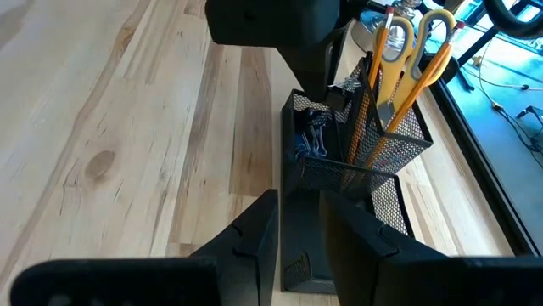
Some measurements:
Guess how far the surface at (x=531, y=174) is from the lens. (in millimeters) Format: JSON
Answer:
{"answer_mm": 2221}
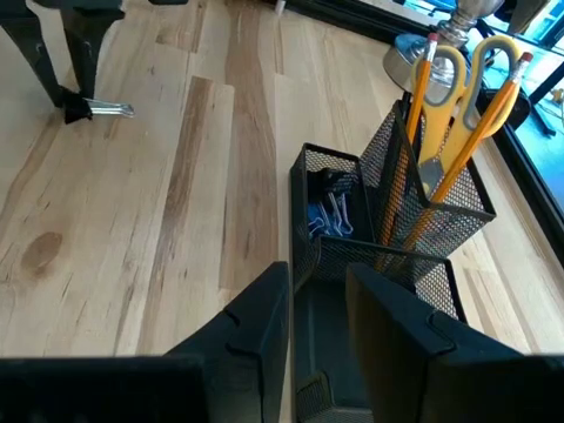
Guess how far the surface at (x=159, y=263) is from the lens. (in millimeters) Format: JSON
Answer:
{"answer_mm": 251}
